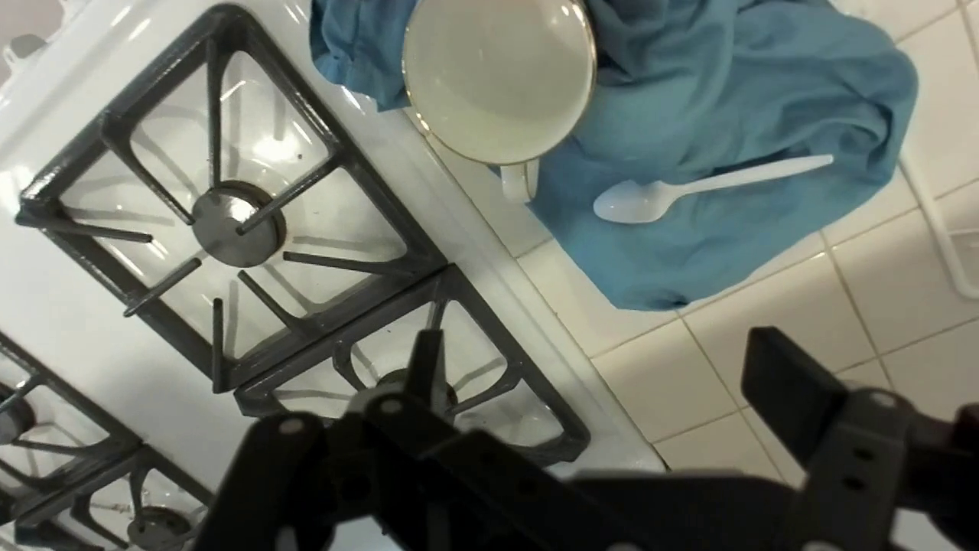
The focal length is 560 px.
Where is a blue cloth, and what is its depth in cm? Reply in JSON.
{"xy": [734, 115], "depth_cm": 34.7}
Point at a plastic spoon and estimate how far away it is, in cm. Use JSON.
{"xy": [688, 187], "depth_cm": 36.2}
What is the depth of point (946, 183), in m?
0.369
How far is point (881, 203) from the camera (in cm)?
38.0
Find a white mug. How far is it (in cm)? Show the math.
Position in the image: (501, 76)
Edge pixels: (410, 101), (589, 101)
Size in the image = 589 - 410 = 179 px
True size: about 8.7 cm
Depth = focal length * true size / size in the image = 560 * 8.7 / 179 = 27.2 cm
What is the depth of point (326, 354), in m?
0.500
